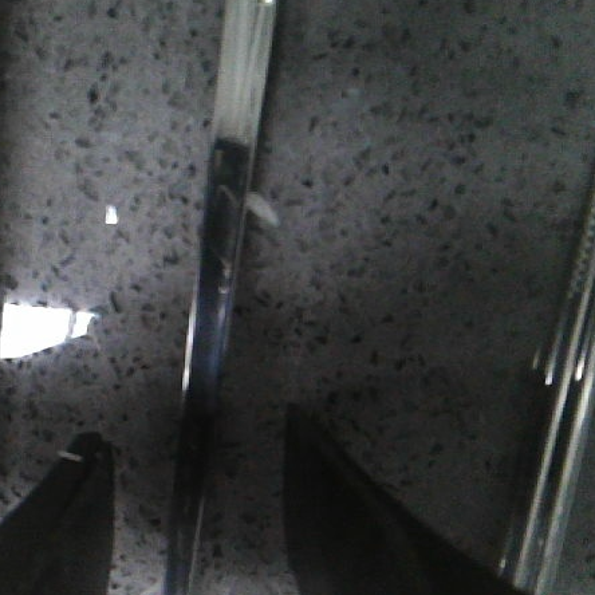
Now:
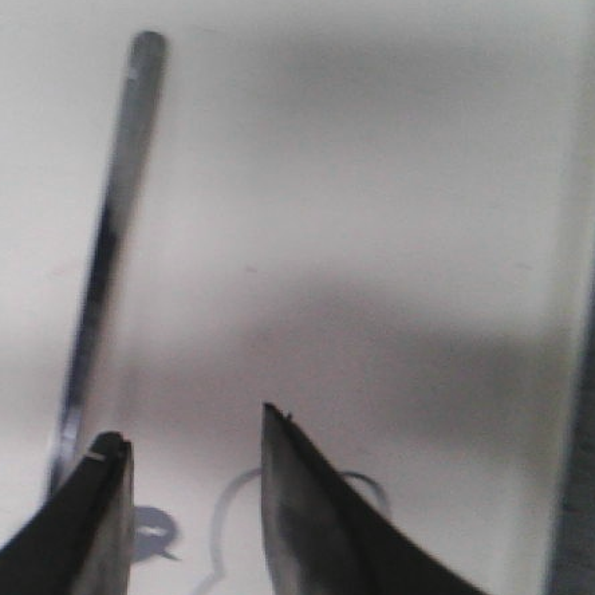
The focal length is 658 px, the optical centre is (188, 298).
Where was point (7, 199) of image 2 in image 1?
out of view
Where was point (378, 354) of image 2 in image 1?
out of view
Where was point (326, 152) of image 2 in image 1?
out of view
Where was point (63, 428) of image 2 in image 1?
out of view
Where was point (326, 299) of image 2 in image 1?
out of view
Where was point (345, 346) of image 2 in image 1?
out of view
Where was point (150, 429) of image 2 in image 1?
out of view
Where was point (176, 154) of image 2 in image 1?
out of view
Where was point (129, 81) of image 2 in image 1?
out of view
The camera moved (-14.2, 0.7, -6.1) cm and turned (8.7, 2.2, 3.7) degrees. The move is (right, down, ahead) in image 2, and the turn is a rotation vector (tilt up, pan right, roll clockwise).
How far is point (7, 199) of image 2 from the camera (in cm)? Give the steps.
In image 1: out of view, so can't triangulate
Estimated depth ≈ 18.1 cm
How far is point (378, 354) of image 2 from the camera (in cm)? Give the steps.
In image 1: out of view, so can't triangulate
Estimated depth ≈ 18.2 cm
